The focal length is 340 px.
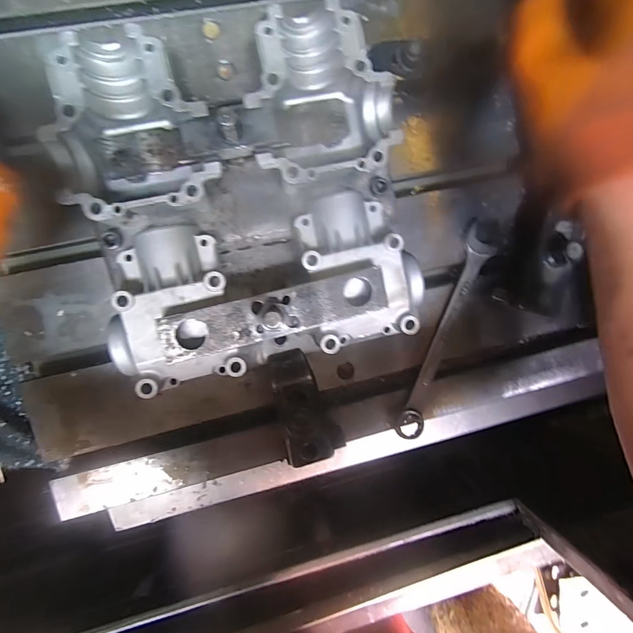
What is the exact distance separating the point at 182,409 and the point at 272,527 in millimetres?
449

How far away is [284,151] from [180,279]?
15.1 centimetres

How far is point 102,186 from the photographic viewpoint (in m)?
0.312

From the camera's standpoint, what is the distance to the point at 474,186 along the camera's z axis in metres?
0.394

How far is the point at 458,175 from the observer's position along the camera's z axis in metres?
0.433

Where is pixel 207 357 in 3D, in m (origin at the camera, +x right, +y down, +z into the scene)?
(-0.102, 0.039, 0.320)

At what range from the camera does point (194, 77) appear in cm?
35.0

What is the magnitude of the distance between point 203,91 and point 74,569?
33.50 inches

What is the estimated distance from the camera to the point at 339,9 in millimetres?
296

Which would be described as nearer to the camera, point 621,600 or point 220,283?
point 220,283

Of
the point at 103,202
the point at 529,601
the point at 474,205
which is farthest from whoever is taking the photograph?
the point at 529,601

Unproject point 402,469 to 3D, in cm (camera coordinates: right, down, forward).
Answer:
(18.4, 32.8, 73.2)

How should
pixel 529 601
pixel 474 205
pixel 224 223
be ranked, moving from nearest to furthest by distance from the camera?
pixel 224 223 < pixel 474 205 < pixel 529 601

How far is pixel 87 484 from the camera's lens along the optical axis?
0.372 meters

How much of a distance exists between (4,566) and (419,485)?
2.654 ft

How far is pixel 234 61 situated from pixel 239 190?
0.464 ft

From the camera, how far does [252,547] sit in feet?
2.182

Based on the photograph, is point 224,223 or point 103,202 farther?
point 224,223

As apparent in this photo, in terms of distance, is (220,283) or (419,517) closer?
(220,283)

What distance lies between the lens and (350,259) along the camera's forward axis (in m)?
0.321

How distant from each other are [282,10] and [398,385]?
0.384 metres

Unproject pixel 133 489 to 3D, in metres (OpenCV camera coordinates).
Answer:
(-0.200, 0.189, 0.375)

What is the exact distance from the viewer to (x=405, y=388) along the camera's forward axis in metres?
0.407
